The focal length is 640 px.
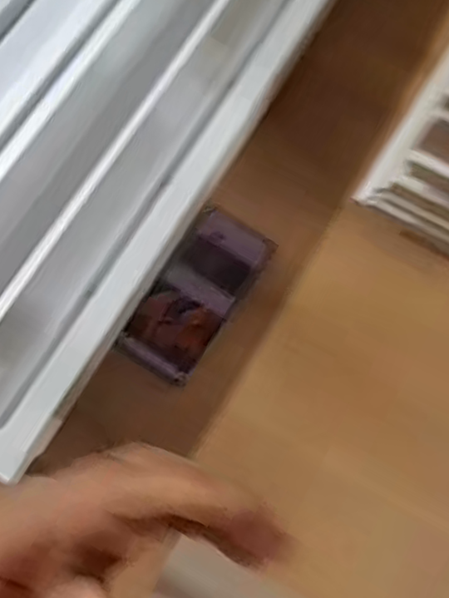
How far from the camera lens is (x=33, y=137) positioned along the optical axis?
55.2cm

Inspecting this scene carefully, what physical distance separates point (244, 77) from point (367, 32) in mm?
216

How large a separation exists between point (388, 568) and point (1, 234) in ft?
1.40

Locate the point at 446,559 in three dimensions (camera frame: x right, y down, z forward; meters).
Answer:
(0.170, 0.200, 0.501)

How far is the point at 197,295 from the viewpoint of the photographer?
59.5 cm

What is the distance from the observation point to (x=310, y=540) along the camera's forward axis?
1.725 feet

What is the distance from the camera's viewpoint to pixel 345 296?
0.59 m

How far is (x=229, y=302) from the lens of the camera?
598mm

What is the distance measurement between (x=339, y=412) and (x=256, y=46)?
0.35m

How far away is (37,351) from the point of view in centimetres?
52.1

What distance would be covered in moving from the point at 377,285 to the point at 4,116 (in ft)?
1.21

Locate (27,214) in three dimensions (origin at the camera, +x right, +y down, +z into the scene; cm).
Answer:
(-17.8, -7.7, 57.2)

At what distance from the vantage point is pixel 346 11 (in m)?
0.73

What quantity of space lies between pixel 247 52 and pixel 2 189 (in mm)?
263

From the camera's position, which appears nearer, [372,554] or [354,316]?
[372,554]

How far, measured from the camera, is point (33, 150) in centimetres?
55.5

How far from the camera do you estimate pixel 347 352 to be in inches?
22.45

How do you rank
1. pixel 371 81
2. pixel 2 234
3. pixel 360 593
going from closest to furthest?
pixel 360 593
pixel 2 234
pixel 371 81

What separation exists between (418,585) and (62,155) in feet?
1.53

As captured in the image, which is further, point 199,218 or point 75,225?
point 199,218

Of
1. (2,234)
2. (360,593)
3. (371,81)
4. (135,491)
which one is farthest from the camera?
(371,81)

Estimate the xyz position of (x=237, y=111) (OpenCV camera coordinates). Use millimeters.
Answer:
(11, -171, 582)

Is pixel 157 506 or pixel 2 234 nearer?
pixel 157 506
